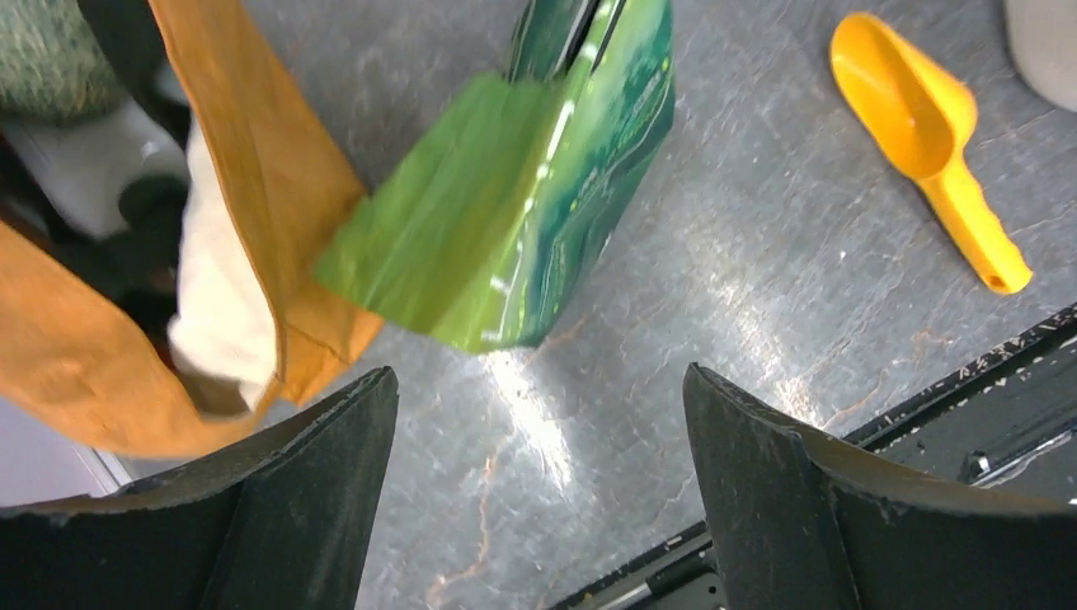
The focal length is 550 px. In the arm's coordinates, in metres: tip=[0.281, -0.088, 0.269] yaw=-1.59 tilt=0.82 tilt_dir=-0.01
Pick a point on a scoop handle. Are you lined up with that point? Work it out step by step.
Scoop handle: pixel (951, 189)
Where the gripper would land, going straight down: (544, 328)
Offset right in the image ≈ 0.275 m
Offset up in the image ≈ 0.083 m
Image right, in the arm's axes = (cos(yaw), sin(yaw)) = (cos(-1.59), sin(-1.59)) = (-0.019, -1.000)
Image up, in the arm's axes = (-sin(yaw), cos(yaw)) = (1.000, -0.019)
Move = offset right × image right + offset up × image up = 0.275 × (-0.019, -1.000) + 0.083 × (1.000, -0.019) = (0.078, -0.277) m
New position = tip + move = (0.281, -0.088) + (0.078, -0.277) = (0.359, -0.365) m
Distance to move = √(0.078² + (-0.277)²) = 0.288 m
Lined up (within 0.02 m)? 0.288 ≥ 0.02, so no
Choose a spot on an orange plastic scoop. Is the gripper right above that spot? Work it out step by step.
Orange plastic scoop: pixel (913, 107)
Where the gripper would land, going straight down: (544, 328)
Offset right in the image ≈ 0.242 m
Offset up in the image ≈ 0.137 m
Image right, in the arm's axes = (cos(yaw), sin(yaw)) = (cos(-1.59), sin(-1.59)) = (-0.019, -1.000)
Image up, in the arm's axes = (-sin(yaw), cos(yaw)) = (1.000, -0.019)
Move = offset right × image right + offset up × image up = 0.242 × (-0.019, -1.000) + 0.137 × (1.000, -0.019) = (0.132, -0.245) m
New position = tip + move = (0.281, -0.088) + (0.132, -0.245) = (0.413, -0.333) m
Distance to move = √(0.132² + (-0.245)²) = 0.278 m
Lined up (within 0.02 m)? 0.278 ≥ 0.02, so no
